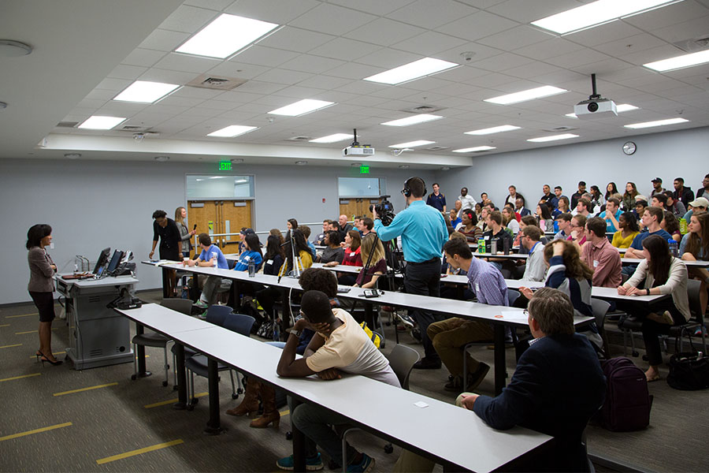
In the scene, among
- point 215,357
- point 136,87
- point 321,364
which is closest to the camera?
point 321,364

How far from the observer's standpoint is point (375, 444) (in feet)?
10.7

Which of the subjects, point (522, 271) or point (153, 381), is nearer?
point (153, 381)

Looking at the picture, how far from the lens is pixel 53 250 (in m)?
10.3

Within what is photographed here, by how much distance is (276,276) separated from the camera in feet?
21.6

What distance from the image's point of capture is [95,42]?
3.56 metres

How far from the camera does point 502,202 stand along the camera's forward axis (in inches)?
601

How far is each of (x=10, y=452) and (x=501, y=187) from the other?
46.1 feet

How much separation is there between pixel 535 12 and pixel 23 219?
10399 mm

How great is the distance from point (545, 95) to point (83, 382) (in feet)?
23.8

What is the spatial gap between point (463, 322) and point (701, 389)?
206 centimetres

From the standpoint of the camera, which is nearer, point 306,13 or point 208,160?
point 306,13

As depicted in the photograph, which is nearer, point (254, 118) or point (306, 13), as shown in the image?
point (306, 13)

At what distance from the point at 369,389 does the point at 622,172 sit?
12.5 metres

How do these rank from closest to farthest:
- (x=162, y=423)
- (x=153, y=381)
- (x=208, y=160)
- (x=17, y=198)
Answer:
1. (x=162, y=423)
2. (x=153, y=381)
3. (x=17, y=198)
4. (x=208, y=160)

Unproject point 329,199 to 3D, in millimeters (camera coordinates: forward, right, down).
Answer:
(14641, -752, -1109)

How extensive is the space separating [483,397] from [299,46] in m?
3.94

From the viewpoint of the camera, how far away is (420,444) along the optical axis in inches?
71.8

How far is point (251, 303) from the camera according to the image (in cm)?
709

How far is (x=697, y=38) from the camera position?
5.03 m

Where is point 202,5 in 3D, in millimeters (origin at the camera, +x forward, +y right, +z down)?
(3805, -1194, -1820)

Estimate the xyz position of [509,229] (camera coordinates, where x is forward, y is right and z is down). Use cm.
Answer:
(804, 257, -11)

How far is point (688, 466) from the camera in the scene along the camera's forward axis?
9.30ft
